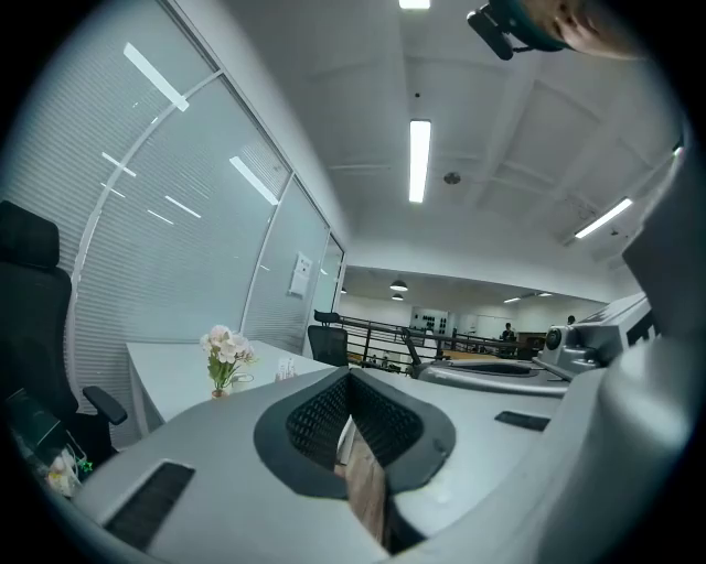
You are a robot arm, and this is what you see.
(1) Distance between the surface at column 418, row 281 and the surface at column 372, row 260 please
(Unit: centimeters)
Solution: 209.8
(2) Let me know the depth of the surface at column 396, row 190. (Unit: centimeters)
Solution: 301.4
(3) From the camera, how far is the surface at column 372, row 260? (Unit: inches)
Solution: 132.9
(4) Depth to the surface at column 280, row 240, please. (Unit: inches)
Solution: 60.0
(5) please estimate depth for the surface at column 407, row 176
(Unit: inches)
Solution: 102.8
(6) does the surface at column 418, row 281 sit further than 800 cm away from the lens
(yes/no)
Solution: no
